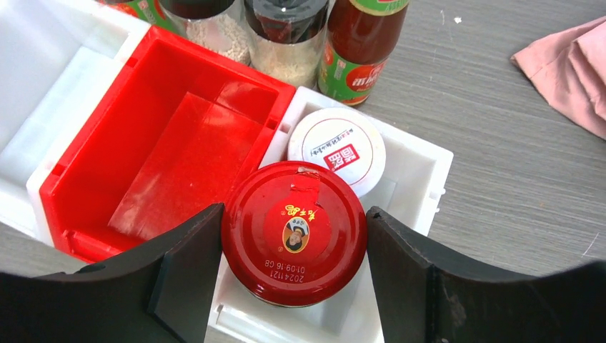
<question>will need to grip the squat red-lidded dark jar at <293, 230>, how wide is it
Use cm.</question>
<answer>It measures about 6.2 cm.</answer>
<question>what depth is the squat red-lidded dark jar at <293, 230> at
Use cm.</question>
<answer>The depth is 13.3 cm.</answer>
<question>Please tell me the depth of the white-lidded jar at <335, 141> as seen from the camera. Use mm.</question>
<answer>It's 192 mm away.</answer>
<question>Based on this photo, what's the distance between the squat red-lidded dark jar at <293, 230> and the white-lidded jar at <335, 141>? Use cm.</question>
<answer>Best guess: 7.8 cm.</answer>
